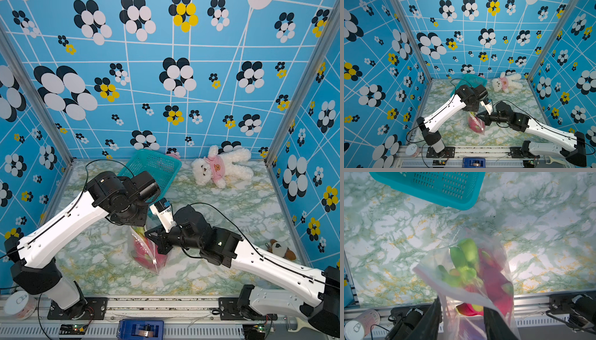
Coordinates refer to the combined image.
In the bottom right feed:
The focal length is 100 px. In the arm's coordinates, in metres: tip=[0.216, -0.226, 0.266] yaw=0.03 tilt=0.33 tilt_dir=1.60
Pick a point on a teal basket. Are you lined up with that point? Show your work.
Teal basket: at (437, 183)
Going straight down, the gripper lands at: (460, 252)
Offset right in the picture ≈ -0.073 m
Offset up in the picture ≈ 0.211 m
Picture right, in the arm's axes = (cos(yaw), sin(yaw)) = (cos(0.03), sin(0.03)) = (1.000, 0.030)
Picture up, in the arm's axes = (-sin(yaw), cos(yaw)) = (-0.030, 1.000)
Move = offset right × picture right + offset up × picture up = -0.073 × (1.000, 0.030) + 0.211 × (-0.030, 1.000) = (-0.079, 0.209) m
Goal = tip + move = (0.216, -0.226) + (-0.079, 0.209) = (0.137, -0.017) m
Length of the move = √((-0.079)² + 0.209²) = 0.223 m
Lined up (within 0.02 m)? 0.223 ≥ 0.02, so no
